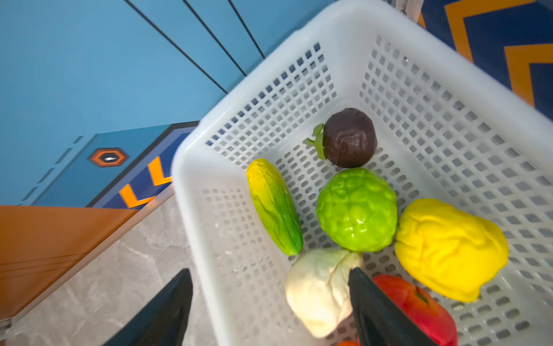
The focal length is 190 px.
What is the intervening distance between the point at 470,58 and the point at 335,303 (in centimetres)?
32.7

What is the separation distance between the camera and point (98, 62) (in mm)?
194

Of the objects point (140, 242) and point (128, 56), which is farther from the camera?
point (140, 242)

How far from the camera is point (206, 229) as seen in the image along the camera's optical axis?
0.682ft

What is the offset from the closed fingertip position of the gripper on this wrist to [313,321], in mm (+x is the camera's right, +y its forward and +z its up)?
(40, 79, -79)

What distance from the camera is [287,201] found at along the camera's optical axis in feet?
0.74

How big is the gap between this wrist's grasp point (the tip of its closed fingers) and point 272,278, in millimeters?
158

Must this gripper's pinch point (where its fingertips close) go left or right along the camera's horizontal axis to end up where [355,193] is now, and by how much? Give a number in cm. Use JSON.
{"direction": "right", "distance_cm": 7.6}

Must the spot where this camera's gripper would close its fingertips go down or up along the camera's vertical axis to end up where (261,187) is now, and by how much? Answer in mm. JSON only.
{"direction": "up", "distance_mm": 28}

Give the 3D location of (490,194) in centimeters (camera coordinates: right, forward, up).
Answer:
(17.6, 15.5, -2.0)

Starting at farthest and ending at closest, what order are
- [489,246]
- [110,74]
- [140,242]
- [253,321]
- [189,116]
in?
[140,242]
[189,116]
[110,74]
[253,321]
[489,246]

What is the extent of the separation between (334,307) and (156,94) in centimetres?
29.4

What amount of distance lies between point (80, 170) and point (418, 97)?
426mm

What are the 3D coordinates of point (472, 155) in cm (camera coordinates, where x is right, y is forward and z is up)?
(16.0, 15.3, 0.9)

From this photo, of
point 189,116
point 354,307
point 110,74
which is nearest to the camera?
point 354,307

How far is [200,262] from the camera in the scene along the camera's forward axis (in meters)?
0.19

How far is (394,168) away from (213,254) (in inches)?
8.57

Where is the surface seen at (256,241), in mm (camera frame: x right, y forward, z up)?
(-18, 250, -89)

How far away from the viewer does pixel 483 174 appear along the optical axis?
0.498 ft

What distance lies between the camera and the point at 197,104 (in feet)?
0.94

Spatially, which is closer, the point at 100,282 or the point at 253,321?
the point at 253,321

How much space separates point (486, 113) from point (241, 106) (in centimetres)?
19.9

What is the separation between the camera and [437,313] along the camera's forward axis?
0.485ft

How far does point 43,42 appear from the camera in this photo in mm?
165

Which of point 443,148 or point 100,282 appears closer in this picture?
point 443,148

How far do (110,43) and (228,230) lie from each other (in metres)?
0.21

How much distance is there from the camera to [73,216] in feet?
1.17
